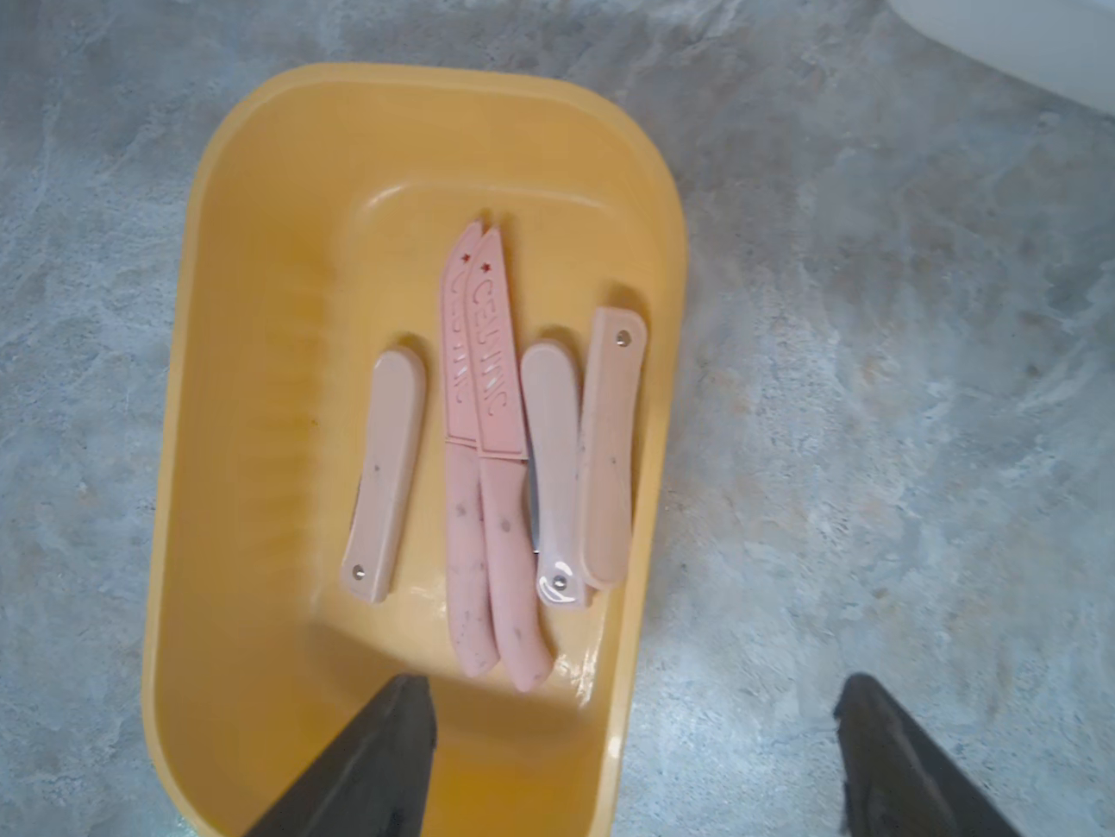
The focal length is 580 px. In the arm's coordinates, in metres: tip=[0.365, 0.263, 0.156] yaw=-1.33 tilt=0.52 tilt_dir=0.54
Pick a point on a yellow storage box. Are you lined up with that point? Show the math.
Yellow storage box: at (255, 357)
Where the gripper would land: (693, 509)
Error right in the picture: about -0.164 m
Error up in the picture: about 0.056 m
Picture right, in the arm's axes = (cos(yaw), sin(yaw)) = (cos(-1.33), sin(-1.33)) = (0.238, -0.971)
Picture up, in the arm's axes = (-sin(yaw), cos(yaw)) = (0.971, 0.238)
Move = error right * picture right + error up * picture up = -0.164 * (0.238, -0.971) + 0.056 * (0.971, 0.238) = (0.015, 0.173) m
Goal = tip + move = (0.365, 0.263) + (0.015, 0.173) = (0.380, 0.436) m
Distance to move = sqrt(0.015^2 + 0.173^2) = 0.174 m
Lined up (within 0.02 m)? 0.174 >= 0.02, so no
